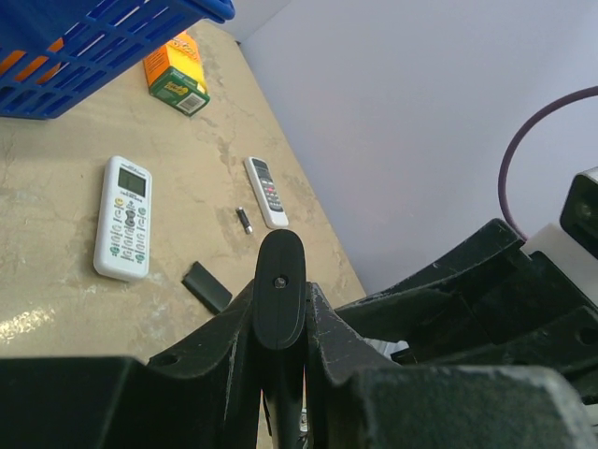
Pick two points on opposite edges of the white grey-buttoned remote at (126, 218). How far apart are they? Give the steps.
True size ≈ 4.7 cm
Opposite edges: (99, 216), (149, 220)
Size in the image = √((149 - 99)² + (220 - 216)²) = 50 px
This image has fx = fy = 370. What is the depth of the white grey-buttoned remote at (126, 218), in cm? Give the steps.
Distance = focal length × true size / size in the image = 370 × 4.7 / 50 = 34.8 cm
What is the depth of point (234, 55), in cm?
81.4
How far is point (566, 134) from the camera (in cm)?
68.9
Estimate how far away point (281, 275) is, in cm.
10.2
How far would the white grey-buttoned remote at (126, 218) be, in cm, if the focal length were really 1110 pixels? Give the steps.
Distance = focal length × true size / size in the image = 1110 × 4.7 / 50 = 104.3 cm
